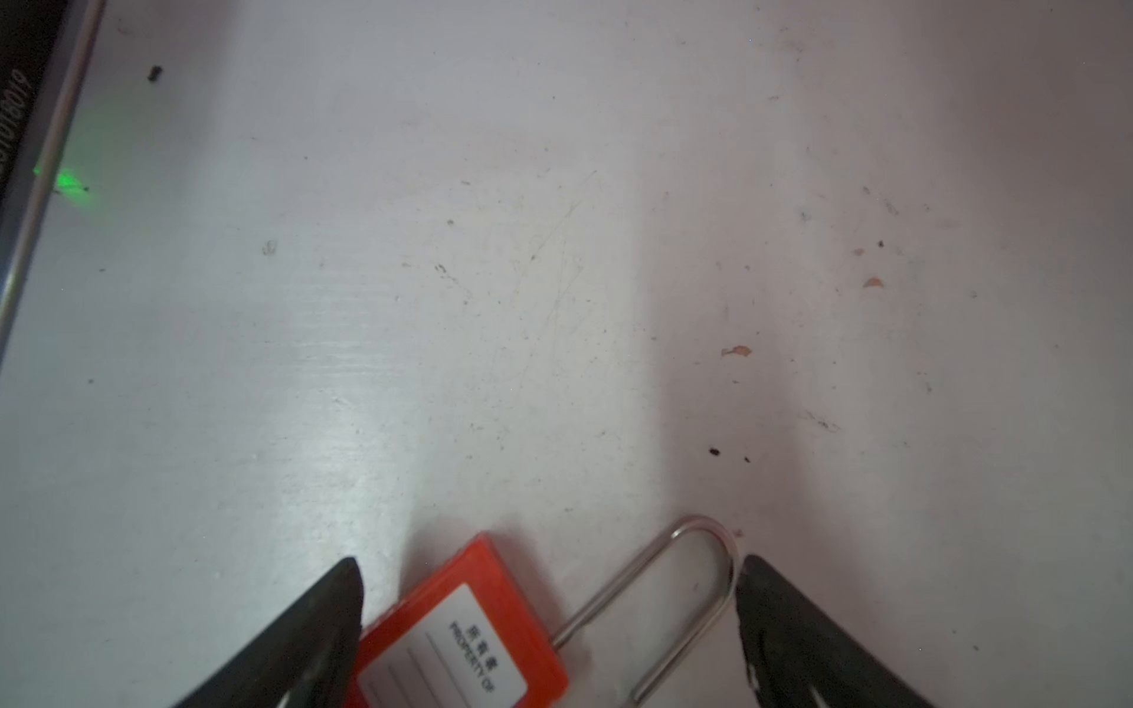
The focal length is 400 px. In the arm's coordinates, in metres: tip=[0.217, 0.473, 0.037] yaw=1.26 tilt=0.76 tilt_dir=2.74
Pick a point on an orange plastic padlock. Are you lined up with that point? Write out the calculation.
Orange plastic padlock: pixel (458, 647)
Spot straight below the gripper: (531, 559)
Error right in the image ≈ -0.019 m
Error up in the image ≈ -0.016 m
Image right, in the arm's axes = (cos(yaw), sin(yaw)) = (cos(1.26), sin(1.26)) = (0.306, 0.952)
Image up, in the arm's axes = (-sin(yaw), cos(yaw)) = (-0.952, 0.306)
Move = error right × image right + error up × image up = -0.019 × (0.306, 0.952) + (-0.016) × (-0.952, 0.306) = (0.009, -0.023) m
New position = tip + move = (0.217, 0.473) + (0.009, -0.023) = (0.226, 0.450) m
Length of the move = √(0.009² + (-0.023)²) = 0.025 m
Lined up (within 0.02 m)? 0.025 ≥ 0.02, so no
